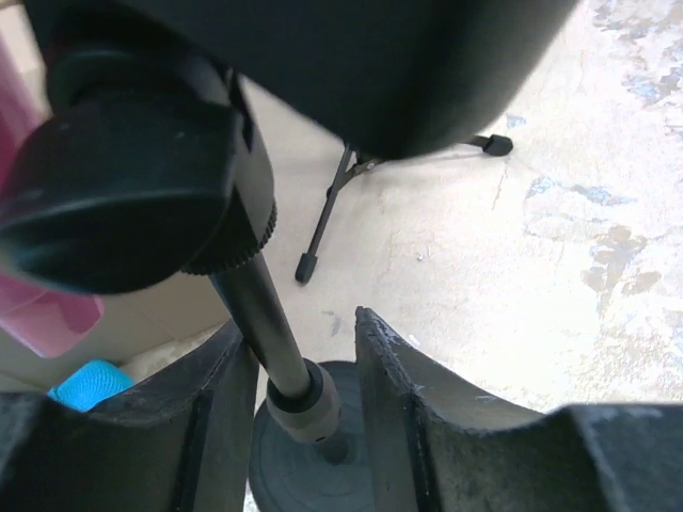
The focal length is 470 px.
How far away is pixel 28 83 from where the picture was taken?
0.145 metres

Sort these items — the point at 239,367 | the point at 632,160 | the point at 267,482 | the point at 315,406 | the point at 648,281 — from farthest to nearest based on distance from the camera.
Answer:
1. the point at 632,160
2. the point at 648,281
3. the point at 267,482
4. the point at 315,406
5. the point at 239,367

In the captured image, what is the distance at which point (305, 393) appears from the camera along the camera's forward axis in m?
0.151

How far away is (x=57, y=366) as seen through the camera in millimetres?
278

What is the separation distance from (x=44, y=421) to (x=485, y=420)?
0.057 m

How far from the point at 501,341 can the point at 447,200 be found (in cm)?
11.7

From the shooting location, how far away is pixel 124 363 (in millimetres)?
314

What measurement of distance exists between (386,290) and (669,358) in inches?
6.90

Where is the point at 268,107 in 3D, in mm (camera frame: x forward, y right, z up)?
(441, -71, 142)

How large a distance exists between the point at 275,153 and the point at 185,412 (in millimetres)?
358

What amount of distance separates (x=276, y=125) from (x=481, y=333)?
0.257 meters

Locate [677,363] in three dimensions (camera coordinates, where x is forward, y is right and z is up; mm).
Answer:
(288, 201, -64)

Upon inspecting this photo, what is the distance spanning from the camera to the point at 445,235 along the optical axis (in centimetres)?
34.9

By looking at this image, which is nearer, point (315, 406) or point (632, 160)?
point (315, 406)

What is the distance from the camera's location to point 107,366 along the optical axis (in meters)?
0.285

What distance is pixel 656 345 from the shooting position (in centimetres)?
29.4

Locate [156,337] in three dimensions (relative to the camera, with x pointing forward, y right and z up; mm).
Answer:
(301, -124, -55)

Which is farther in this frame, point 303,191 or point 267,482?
point 303,191

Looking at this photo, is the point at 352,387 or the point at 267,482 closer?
the point at 267,482

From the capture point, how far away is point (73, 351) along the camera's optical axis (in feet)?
0.896

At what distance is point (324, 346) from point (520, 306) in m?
0.133

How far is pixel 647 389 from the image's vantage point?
0.282m

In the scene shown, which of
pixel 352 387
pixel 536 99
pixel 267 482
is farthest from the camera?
pixel 536 99
